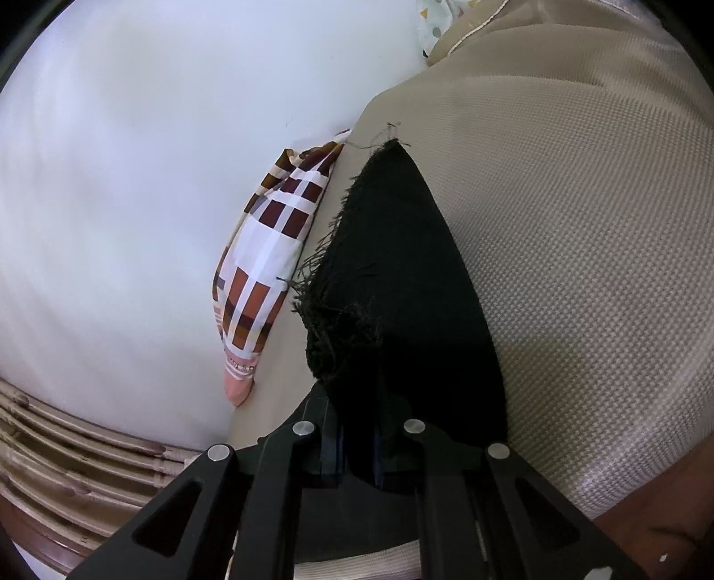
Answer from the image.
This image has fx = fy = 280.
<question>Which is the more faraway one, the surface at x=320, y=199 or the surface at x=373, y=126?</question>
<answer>The surface at x=320, y=199 is more distant.</answer>
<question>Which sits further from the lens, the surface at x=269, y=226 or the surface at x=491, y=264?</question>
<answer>The more distant is the surface at x=269, y=226.</answer>
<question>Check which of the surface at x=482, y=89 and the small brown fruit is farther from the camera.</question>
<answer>The camera can't see the small brown fruit from here.</answer>
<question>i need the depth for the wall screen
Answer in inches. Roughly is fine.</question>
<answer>I'd need a view that shows the wall screen, and this one doesn't.</answer>
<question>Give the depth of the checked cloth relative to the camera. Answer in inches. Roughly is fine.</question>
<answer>Somewhere near 21 in.</answer>
